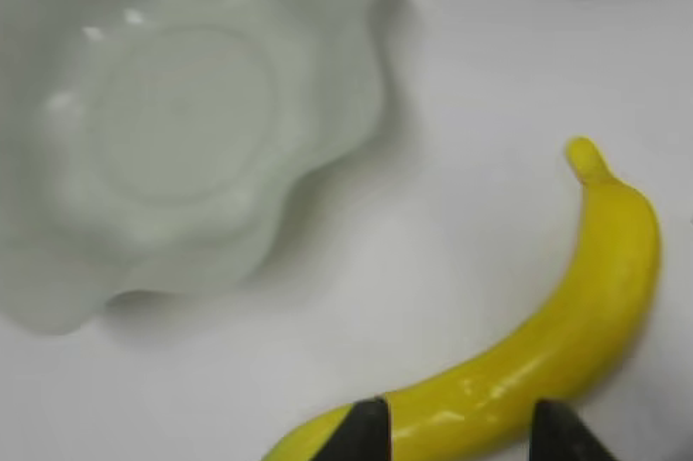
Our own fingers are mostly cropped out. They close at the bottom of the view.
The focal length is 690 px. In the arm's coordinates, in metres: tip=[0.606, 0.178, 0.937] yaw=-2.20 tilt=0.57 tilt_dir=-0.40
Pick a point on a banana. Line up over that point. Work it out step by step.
Banana: pixel (462, 413)
Going straight down, the gripper lands at: (500, 423)
Gap right in the picture ≈ -0.014 m
Gap up in the picture ≈ 0.002 m
Picture right, in the arm's axes = (cos(yaw), sin(yaw)) = (cos(-2.20), sin(-2.20)) = (-0.589, -0.808)
Picture up, in the arm's axes = (-sin(yaw), cos(yaw)) = (0.808, -0.589)
Move = gap right · picture right + gap up · picture up = -0.014 · (-0.589, -0.808) + 0.002 · (0.808, -0.589) = (0.010, 0.010) m
Goal = tip + move = (0.606, 0.178) + (0.010, 0.010) = (0.616, 0.188) m
Length of the move = √(0.010² + 0.010²) = 0.014 m
Already lined up (within 0.02 m)? 0.014 < 0.02, so yes
